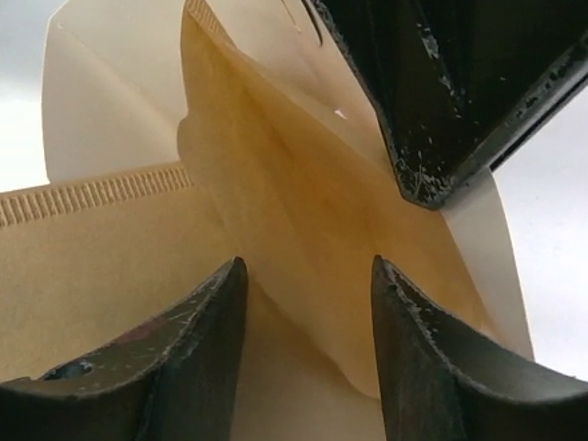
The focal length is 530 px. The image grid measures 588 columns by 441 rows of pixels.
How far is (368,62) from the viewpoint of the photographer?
11.0 centimetres

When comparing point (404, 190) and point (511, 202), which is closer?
point (404, 190)

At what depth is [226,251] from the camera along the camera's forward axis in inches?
6.58

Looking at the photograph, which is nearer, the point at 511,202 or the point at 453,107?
the point at 453,107

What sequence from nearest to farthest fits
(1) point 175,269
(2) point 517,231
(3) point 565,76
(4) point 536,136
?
(3) point 565,76 < (1) point 175,269 < (2) point 517,231 < (4) point 536,136

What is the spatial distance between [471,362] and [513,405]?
37 millimetres

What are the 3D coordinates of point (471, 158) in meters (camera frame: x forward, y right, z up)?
(0.107, 0.037, 0.013)

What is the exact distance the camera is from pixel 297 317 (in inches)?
6.69

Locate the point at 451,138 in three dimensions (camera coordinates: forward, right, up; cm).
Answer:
(10.8, 3.3, 1.7)

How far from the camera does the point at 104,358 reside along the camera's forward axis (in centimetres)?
8.3

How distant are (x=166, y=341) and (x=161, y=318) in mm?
13

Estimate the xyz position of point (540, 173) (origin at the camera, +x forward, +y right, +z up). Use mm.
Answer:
(402, 195, 38)

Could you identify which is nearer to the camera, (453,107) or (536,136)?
(453,107)

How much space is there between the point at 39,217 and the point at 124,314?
3.3cm

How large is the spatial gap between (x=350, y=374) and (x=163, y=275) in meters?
0.07

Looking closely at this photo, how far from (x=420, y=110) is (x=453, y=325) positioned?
45 millimetres

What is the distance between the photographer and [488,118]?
0.314ft

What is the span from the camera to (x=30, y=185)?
34.3cm

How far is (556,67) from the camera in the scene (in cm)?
7.6

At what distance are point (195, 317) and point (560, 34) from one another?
0.08 m

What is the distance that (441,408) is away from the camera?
67 millimetres

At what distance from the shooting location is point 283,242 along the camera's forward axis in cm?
17.4

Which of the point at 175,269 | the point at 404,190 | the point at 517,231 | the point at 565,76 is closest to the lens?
the point at 565,76
